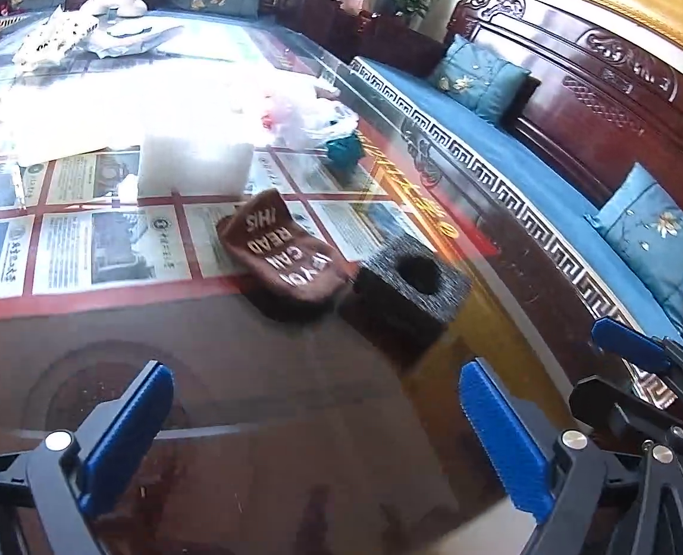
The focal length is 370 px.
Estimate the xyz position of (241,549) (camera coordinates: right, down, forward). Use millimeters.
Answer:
(-38, 111, 114)

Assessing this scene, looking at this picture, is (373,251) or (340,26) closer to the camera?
(373,251)

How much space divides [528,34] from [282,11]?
1.41 metres

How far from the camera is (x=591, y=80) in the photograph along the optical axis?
1067 mm

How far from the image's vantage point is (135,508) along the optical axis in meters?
0.11

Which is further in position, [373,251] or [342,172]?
[342,172]

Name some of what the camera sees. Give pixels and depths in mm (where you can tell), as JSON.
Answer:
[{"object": "glass-topped table", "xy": [17, 389]}, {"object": "clear plastic bag", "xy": [304, 112]}, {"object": "teal crumpled wad", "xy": [345, 149], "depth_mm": 355}]

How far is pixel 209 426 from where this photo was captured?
0.488 ft

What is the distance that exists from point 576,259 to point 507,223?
431 mm

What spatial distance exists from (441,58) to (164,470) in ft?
6.73

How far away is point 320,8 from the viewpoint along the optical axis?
1394mm

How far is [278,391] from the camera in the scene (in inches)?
6.91

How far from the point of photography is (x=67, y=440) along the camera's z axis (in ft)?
0.20

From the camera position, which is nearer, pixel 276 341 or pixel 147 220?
pixel 276 341

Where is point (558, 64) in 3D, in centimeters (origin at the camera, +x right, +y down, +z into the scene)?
(96.7, -90.2, 118.5)

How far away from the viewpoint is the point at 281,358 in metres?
0.19

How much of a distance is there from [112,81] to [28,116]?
144 millimetres

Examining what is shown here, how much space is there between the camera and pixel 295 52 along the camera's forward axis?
2.597ft
